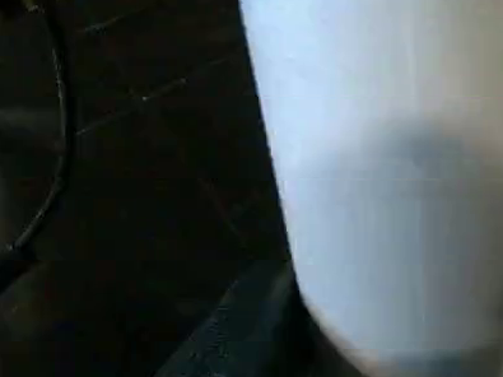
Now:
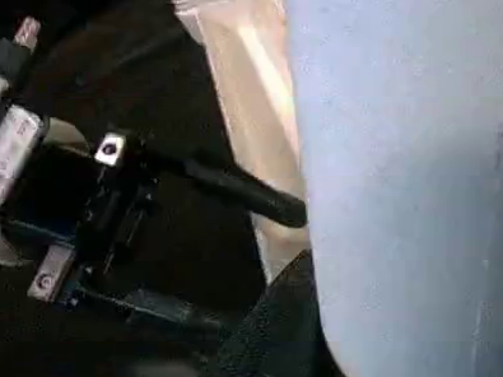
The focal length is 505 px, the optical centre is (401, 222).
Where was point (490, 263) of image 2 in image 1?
moved
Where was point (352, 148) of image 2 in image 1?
moved
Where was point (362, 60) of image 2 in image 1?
moved
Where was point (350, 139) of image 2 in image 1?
moved
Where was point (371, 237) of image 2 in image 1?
moved
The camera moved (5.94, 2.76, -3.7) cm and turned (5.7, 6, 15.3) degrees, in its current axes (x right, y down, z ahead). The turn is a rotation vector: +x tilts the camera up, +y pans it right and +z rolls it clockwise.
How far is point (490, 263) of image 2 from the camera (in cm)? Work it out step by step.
In image 1: it moved, so can't triangulate
Estimated depth ≈ 6.1 cm
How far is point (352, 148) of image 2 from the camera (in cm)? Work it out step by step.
In image 1: it moved, so can't triangulate
Estimated depth ≈ 5.9 cm
